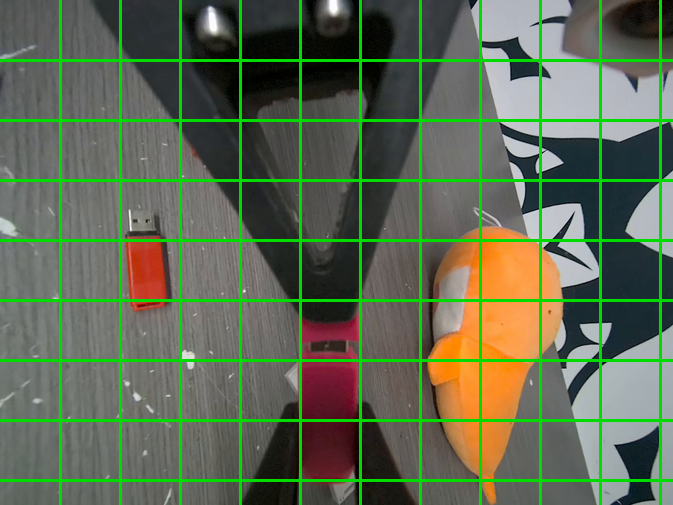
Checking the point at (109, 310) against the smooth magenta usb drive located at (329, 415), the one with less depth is the smooth magenta usb drive located at (329, 415).
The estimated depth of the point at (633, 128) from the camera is 40.2cm.
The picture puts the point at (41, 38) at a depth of 15.7cm.
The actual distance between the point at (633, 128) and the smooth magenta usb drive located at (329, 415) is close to 55.9cm.
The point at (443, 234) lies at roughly 33.7cm from the camera.
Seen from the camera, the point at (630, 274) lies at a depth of 40.6cm.
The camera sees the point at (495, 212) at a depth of 42.8cm.
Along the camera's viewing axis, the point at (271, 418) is 18.1cm out.
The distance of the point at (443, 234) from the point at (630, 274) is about 29.9cm.
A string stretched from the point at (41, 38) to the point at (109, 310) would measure 15.0cm.
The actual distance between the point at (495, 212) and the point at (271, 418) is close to 40.4cm.
